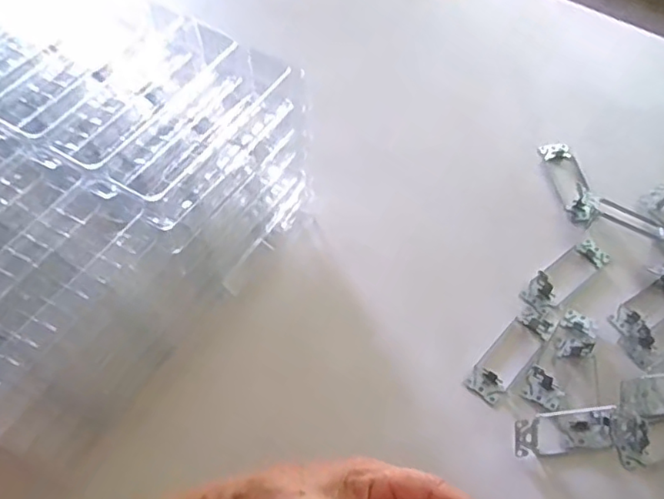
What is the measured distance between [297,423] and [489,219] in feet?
0.984

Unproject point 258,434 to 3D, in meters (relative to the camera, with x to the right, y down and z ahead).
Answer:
(-0.061, 0.159, 0.472)

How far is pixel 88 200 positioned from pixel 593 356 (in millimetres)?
439

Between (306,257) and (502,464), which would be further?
(306,257)

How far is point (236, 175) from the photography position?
47.6cm

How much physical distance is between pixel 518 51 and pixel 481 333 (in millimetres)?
424

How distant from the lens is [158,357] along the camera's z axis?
460mm

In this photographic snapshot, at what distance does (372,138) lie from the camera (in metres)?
0.684

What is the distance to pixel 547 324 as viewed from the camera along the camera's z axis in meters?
0.522

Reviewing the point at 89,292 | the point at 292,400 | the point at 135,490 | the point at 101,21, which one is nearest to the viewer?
the point at 89,292

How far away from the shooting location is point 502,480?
1.463 feet

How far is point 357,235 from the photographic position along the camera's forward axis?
604 mm

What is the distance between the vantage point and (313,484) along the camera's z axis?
1.139 ft

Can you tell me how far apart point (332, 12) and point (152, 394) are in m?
0.565

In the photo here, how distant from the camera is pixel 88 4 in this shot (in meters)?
0.753

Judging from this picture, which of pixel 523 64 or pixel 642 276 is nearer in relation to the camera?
pixel 642 276

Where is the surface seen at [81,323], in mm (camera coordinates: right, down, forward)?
(-162, 52, 383)

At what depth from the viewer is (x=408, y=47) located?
789mm

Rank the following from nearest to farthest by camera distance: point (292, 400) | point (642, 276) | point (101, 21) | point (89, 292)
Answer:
point (89, 292) → point (292, 400) → point (642, 276) → point (101, 21)

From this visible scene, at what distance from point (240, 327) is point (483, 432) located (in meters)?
0.232

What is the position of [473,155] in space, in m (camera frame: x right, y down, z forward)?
(0.163, -0.101, 0.670)

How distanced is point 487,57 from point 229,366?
1.734 feet

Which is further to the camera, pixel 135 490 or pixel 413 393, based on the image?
pixel 413 393
